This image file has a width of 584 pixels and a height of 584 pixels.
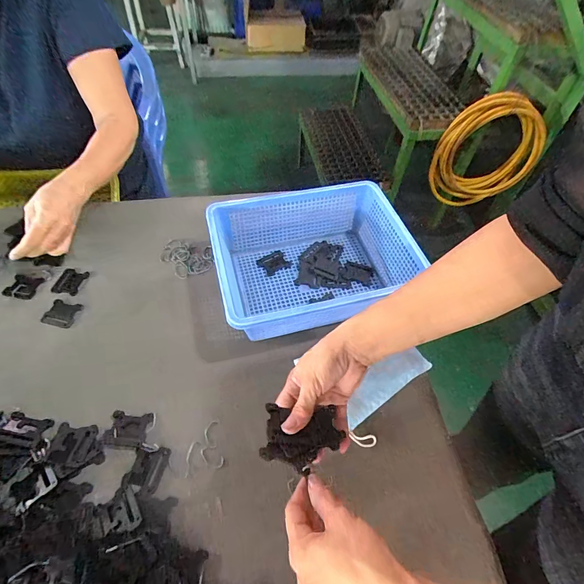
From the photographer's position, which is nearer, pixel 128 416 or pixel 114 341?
pixel 128 416

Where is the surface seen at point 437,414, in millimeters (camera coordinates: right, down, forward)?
(203, 172, 481)

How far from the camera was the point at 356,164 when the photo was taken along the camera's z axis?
197.5cm

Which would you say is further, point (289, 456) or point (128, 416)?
point (128, 416)

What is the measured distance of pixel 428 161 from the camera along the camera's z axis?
4.477 feet

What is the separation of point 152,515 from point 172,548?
0.04 meters

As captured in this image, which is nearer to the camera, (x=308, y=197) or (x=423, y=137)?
(x=308, y=197)

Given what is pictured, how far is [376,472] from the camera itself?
17.72 inches

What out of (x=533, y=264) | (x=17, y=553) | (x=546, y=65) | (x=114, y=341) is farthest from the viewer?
(x=546, y=65)

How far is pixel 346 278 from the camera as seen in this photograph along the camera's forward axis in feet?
1.99

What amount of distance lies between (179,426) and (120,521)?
4.49 inches

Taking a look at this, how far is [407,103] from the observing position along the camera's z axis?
1299mm

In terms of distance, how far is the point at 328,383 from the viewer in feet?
1.14

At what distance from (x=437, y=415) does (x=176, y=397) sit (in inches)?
14.39

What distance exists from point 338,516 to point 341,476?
18.8 cm

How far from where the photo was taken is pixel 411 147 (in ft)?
4.12

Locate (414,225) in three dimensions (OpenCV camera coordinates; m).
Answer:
(0.571, -0.311, 1.609)

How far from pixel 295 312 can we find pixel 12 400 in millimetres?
407

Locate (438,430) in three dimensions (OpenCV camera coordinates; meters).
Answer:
(0.201, 0.189, 0.471)

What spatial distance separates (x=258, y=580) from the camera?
0.37m

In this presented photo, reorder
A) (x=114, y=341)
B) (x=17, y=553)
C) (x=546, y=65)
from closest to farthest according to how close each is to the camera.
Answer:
(x=17, y=553)
(x=114, y=341)
(x=546, y=65)

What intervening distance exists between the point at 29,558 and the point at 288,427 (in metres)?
0.29

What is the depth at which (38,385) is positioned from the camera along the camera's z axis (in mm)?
488
